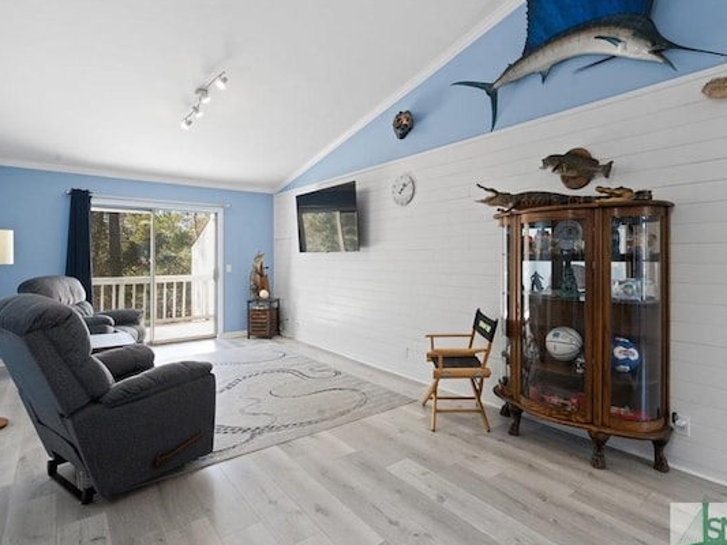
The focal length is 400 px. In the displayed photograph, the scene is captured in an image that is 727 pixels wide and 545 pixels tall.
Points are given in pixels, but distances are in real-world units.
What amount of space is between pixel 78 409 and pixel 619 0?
13.2ft

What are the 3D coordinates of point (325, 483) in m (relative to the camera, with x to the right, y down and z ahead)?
(-0.22, 1.21, 2.31)

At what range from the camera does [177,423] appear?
7.62 feet

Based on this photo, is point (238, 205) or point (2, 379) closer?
point (2, 379)

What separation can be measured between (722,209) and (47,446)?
419cm

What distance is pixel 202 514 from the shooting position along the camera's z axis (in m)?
2.04

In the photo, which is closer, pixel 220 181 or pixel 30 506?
pixel 30 506

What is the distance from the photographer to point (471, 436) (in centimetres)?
289

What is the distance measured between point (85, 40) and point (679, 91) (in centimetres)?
418

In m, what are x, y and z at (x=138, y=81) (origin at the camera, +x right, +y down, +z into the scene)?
(-2.04, -1.74, 3.67)

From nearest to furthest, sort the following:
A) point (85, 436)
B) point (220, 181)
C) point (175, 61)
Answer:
point (85, 436) → point (175, 61) → point (220, 181)

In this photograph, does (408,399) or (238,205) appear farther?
(238,205)

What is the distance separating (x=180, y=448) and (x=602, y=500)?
7.73ft

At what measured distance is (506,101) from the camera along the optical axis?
335 centimetres

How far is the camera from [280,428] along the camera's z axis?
305 cm

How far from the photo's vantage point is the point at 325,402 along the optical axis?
3574 millimetres

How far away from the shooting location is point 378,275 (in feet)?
15.4

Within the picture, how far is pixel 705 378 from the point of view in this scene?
2.31 m

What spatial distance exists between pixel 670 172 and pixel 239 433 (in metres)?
3.40

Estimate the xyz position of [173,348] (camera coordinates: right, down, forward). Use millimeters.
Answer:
(-2741, 1096, 5868)

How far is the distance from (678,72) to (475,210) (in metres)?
1.63

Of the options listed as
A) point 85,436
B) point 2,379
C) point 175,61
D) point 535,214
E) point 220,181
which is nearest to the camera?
point 85,436

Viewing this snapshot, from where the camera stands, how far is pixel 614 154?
2.70 m
